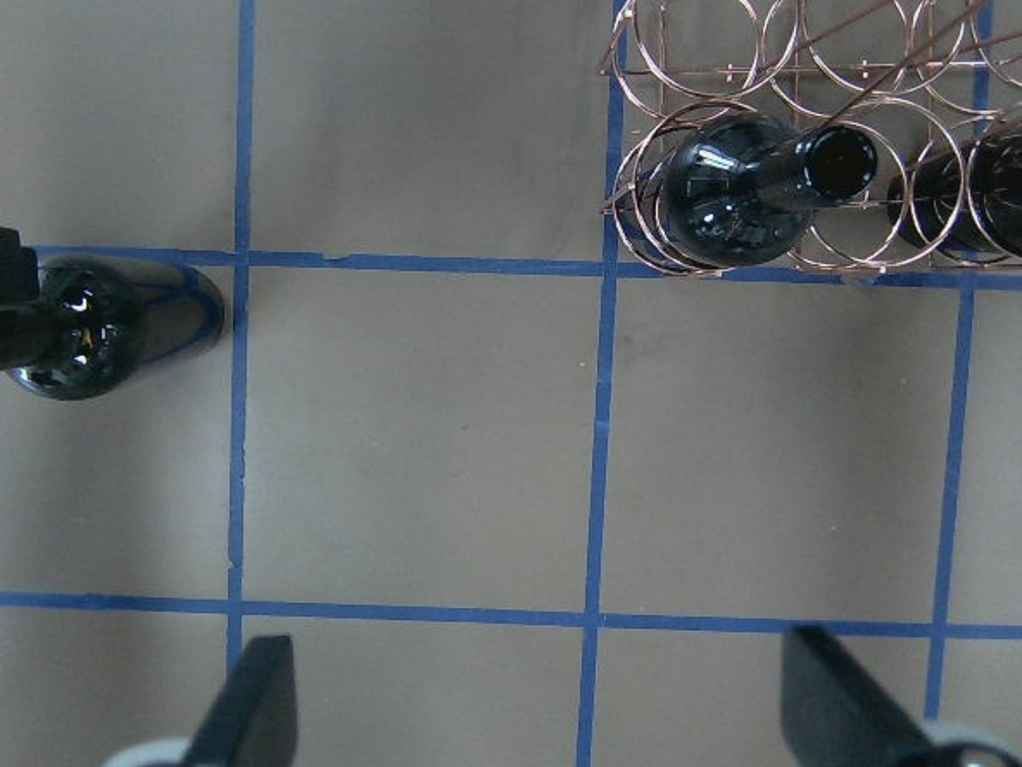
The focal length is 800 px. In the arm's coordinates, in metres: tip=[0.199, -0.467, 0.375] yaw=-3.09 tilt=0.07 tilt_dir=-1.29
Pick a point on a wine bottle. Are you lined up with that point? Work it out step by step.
Wine bottle: at (748, 180)
Where the gripper would land: (503, 427)
Offset right in the picture: about 0.103 m
Offset up in the picture: about 0.126 m
Picture right, in the arm's axes = (cos(yaw), sin(yaw)) = (cos(-3.09), sin(-3.09)) = (-0.999, -0.052)
Picture up, in the arm's axes = (-sin(yaw), cos(yaw)) = (0.052, -0.999)
Move = offset right * picture right + offset up * picture up = 0.103 * (-0.999, -0.052) + 0.126 * (0.052, -0.999) = (-0.096, -0.131) m
Target = tip + move = (0.199, -0.467) + (-0.096, -0.131) = (0.103, -0.598) m
Length of the move = sqrt((-0.096)^2 + (-0.131)^2) = 0.162 m
Lined up (within 0.02 m)? 0.162 >= 0.02, so no
